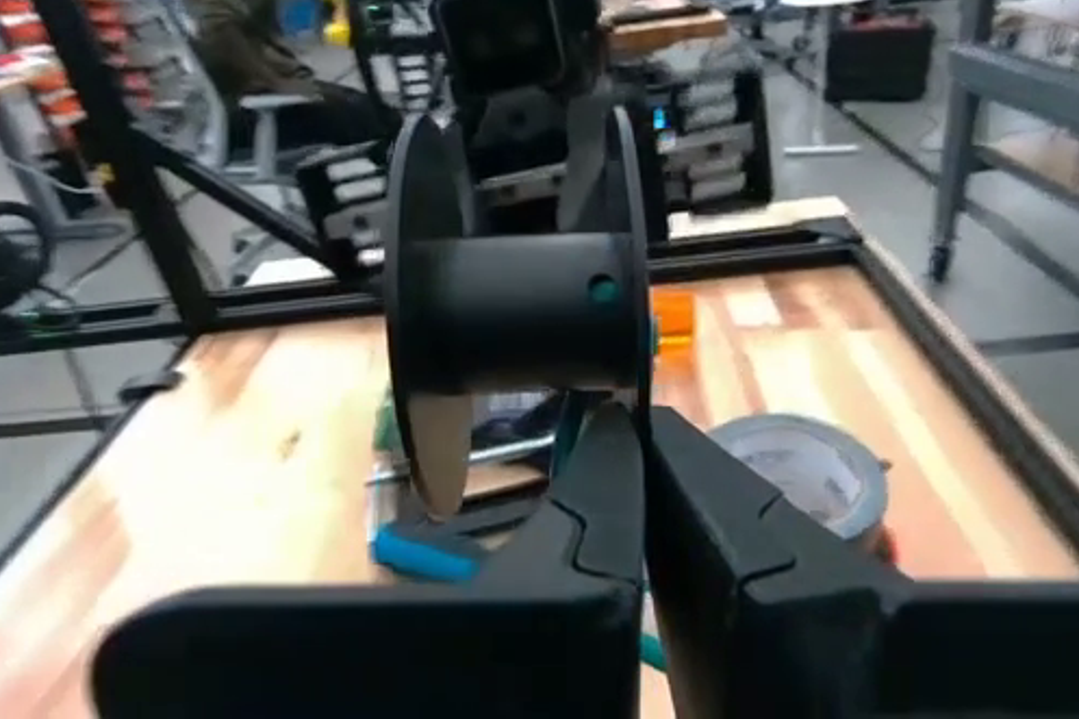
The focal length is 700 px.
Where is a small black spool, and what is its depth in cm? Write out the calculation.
Pixel: (515, 309)
Opposite edges: (388, 317), (647, 296)
Size in pixels = √((647 - 388)² + (317 - 296)²) = 260 px
Actual size ≈ 4.0 cm
Depth = focal length × actual size / size in pixels = 700 × 4.0 / 260 = 10.8 cm
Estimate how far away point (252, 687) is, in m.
0.035
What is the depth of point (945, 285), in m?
2.280
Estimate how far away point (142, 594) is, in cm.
48.2
